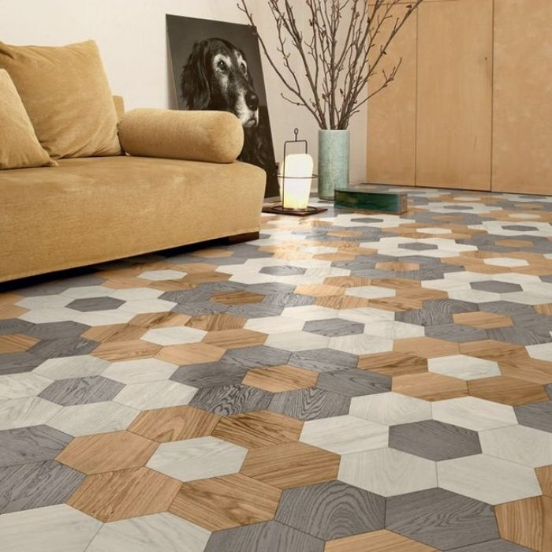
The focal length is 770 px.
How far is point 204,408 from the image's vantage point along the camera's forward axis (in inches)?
63.9

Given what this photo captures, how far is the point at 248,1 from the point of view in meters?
4.98

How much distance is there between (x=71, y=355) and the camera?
6.49 feet

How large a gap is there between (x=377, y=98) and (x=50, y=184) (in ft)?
12.4

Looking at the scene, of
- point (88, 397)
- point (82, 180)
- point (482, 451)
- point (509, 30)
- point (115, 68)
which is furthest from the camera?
point (509, 30)

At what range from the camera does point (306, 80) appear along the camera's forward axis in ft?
18.1

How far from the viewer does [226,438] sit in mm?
1474

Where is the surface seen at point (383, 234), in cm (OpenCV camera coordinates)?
(53, -20, 375)

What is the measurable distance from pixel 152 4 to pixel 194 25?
0.30 m

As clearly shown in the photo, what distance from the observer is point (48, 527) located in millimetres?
1172

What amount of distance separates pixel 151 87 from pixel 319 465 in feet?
11.3

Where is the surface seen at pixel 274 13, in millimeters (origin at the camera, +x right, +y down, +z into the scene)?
(-13, -1730, 5066)

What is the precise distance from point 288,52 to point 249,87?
0.63 m

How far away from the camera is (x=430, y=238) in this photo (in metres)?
3.62

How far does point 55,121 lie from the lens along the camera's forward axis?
330cm

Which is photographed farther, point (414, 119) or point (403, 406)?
point (414, 119)

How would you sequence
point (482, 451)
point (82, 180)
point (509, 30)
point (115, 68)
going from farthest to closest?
point (509, 30), point (115, 68), point (82, 180), point (482, 451)

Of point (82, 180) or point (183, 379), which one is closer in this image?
point (183, 379)

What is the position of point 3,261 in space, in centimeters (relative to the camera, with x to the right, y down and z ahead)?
(-90, -5, 255)

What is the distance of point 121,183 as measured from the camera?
2.89 meters

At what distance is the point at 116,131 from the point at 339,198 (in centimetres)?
152

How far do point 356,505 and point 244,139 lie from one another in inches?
151

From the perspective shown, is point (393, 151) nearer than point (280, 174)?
No
